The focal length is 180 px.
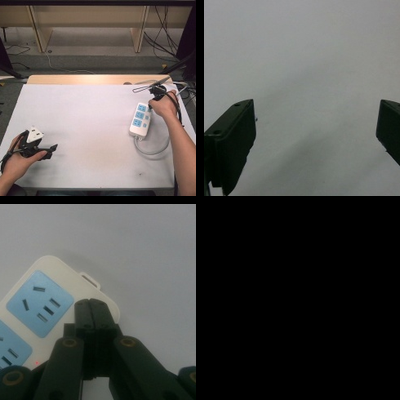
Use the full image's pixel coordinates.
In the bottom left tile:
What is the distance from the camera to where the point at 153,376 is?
57 mm

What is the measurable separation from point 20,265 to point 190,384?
0.141 metres

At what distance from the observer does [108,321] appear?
0.082 m

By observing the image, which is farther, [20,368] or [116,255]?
[116,255]

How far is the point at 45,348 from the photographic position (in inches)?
4.36

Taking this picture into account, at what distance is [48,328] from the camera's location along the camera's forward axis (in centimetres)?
11.3

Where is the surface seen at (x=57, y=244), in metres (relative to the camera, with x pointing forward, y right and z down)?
(0.151, -0.035, -0.050)

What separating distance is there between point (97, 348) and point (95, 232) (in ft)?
0.367

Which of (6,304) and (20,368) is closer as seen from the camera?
(20,368)

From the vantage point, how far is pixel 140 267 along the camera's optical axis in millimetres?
156

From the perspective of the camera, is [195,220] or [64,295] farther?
[195,220]

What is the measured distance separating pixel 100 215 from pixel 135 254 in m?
0.046

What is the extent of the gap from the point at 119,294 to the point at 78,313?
0.072 metres

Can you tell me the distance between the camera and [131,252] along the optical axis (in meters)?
0.157

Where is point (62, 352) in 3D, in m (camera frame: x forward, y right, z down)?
(0.065, -0.013, 0.019)

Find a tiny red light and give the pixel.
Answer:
(37, 362)

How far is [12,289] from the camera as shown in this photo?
0.114 m

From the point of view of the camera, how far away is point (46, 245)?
5.91 inches
